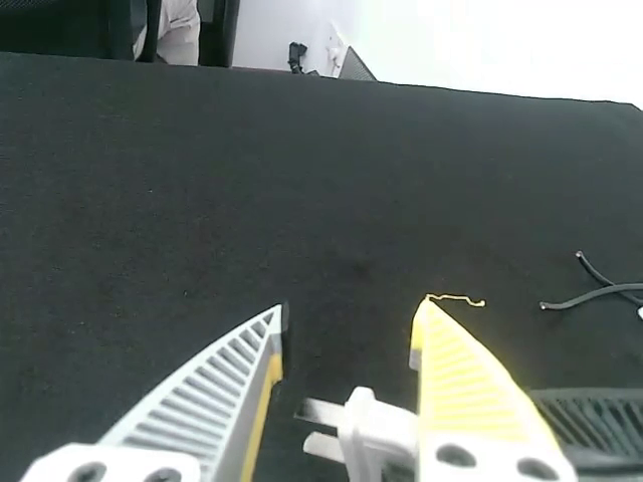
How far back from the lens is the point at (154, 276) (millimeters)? Roughly 255mm from the viewpoint.
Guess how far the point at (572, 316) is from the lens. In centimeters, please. I'd say 30.5cm.
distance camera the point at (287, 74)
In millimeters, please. Looks like 420mm.
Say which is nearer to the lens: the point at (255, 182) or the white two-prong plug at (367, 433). Pretty sure it's the white two-prong plug at (367, 433).
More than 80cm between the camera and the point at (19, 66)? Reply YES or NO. NO
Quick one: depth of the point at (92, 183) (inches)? 11.4in, roughly.
